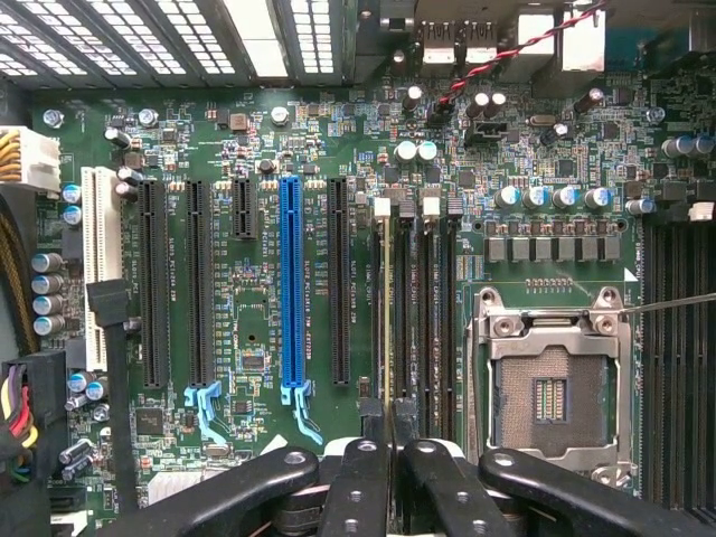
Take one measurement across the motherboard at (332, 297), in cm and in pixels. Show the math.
True size ≈ 26.9 cm
Edge pixels: (42, 310), (642, 284)
Size in pixels = sqrt((642 - 42)^2 + (310 - 284)^2) = 601 px
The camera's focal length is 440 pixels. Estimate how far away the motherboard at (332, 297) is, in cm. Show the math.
Distance = focal length * true size / size in pixels = 440 * 26.9 / 601 = 19.7 cm
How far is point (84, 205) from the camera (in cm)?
18.1
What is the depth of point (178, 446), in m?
0.199
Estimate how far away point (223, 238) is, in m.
0.197
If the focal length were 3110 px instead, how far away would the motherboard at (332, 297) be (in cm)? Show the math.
Distance = focal length * true size / size in pixels = 3110 * 26.9 / 601 = 139.2 cm
